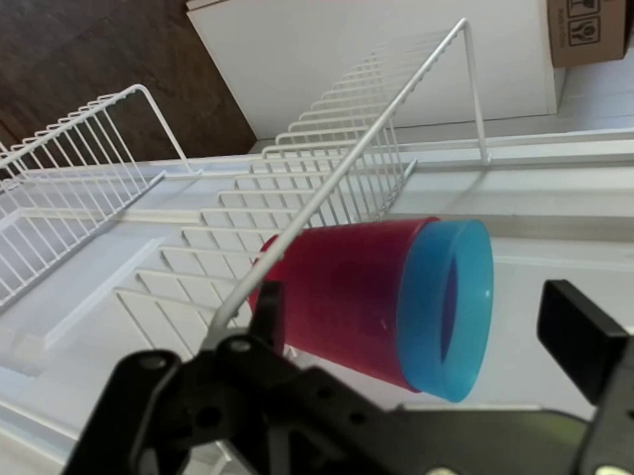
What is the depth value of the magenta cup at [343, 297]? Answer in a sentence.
The camera sees the magenta cup at [343, 297] at a depth of 0.196 m.

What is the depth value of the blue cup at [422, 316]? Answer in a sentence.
The camera sees the blue cup at [422, 316] at a depth of 0.178 m.

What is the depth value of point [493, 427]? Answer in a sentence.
The camera sees point [493, 427] at a depth of 0.090 m.

